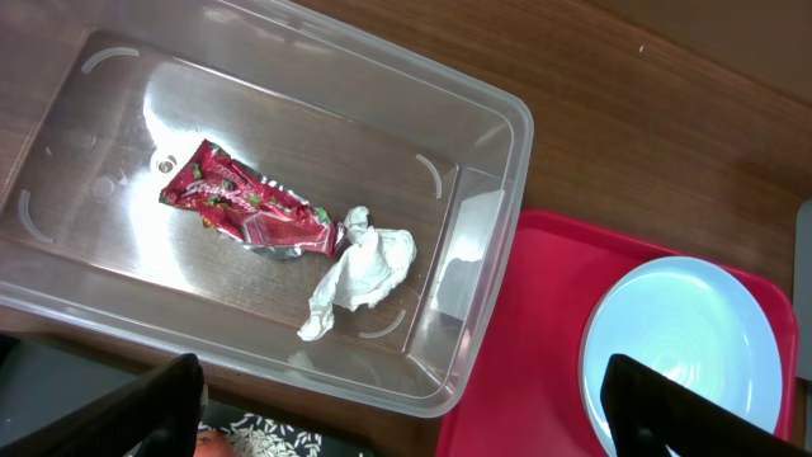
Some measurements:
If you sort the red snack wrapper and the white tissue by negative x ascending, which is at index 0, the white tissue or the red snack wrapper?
The white tissue.

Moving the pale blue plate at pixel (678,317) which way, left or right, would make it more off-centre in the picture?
Right.

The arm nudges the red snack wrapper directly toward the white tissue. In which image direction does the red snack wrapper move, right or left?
Right.

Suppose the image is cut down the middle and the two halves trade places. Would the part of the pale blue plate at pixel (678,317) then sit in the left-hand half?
Yes.

